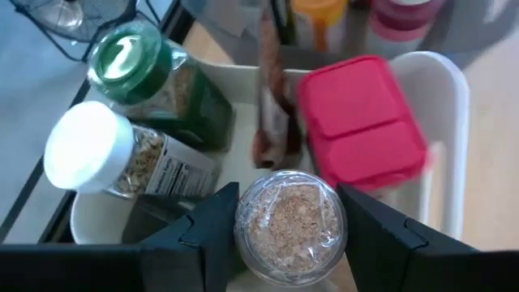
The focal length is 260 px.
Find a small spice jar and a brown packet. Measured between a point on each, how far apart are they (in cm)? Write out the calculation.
Small spice jar: pixel (290, 225), depth ≈ 8.5 cm
Brown packet: pixel (276, 142), depth ≈ 15.8 cm
Offset across the image ≈ 2.9 cm
Depth offset = 15.8 − 8.5 = 7.3 cm
Distance = √(offset across the image² + depth offset²) = √(2.9² + 7.3²) = 7.9 cm
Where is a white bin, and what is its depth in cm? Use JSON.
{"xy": [430, 76], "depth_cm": 13.3}
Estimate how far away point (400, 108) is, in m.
0.120
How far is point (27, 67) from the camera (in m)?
1.642
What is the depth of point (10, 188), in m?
1.396
